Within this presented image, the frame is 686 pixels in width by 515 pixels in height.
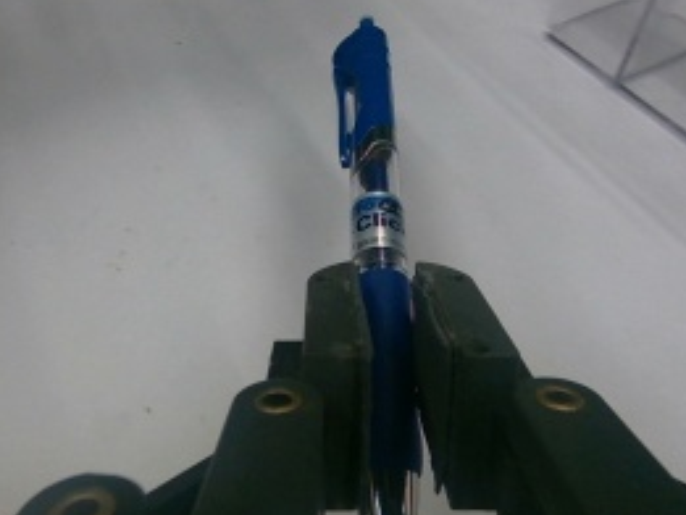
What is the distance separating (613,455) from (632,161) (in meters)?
0.164

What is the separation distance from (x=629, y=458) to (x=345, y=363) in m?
0.035

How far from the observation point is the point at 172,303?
16.6 cm

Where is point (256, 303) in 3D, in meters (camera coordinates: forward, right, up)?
(0.166, -0.025, -0.013)

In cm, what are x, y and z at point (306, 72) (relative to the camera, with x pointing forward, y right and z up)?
(23.1, -1.5, 7.4)

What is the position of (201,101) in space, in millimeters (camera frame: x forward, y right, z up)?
(221, -55, 60)

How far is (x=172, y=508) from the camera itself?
0.062 m

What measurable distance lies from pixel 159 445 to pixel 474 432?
9.4cm

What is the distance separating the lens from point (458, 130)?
0.687 feet

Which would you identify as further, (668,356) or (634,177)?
(634,177)

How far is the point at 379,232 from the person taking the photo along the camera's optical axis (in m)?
0.107

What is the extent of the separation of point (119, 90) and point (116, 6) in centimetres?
6.3

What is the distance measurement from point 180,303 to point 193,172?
0.054m

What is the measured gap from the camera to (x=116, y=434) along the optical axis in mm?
143

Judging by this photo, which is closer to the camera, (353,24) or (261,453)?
(261,453)

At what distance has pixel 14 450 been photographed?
0.140m

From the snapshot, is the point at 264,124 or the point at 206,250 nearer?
the point at 206,250

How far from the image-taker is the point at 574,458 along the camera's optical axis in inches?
2.36

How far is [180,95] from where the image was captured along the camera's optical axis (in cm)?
22.3

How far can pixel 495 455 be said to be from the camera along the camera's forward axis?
2.99 inches

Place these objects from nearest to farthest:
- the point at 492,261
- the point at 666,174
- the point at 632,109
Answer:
the point at 492,261
the point at 666,174
the point at 632,109

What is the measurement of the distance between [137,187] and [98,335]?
2.24 inches

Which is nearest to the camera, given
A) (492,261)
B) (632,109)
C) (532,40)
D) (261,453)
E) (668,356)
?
(261,453)
